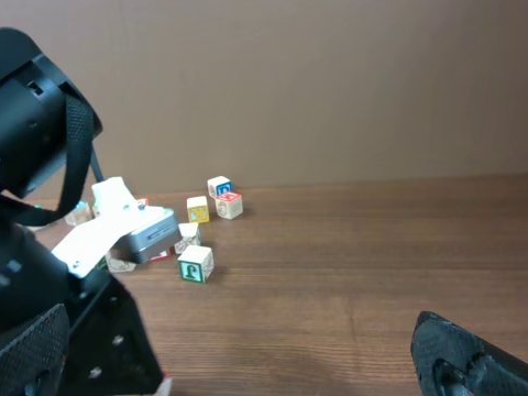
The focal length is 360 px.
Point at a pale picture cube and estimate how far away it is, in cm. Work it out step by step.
Location: (196, 263)
Endpoints: (178, 261), (214, 266)
Size in the image = √((214 − 178)² + (266 − 261)²) = 36 px
True size ≈ 4.2 cm
Distance from the camera = focal length × true size ÷ size in the image = 360 × 4.2 ÷ 36 = 42.0 cm
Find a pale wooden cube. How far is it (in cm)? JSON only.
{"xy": [189, 227], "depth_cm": 46.6}
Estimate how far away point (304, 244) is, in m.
0.459
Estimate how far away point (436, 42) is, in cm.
51.9
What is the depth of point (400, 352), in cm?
30.0
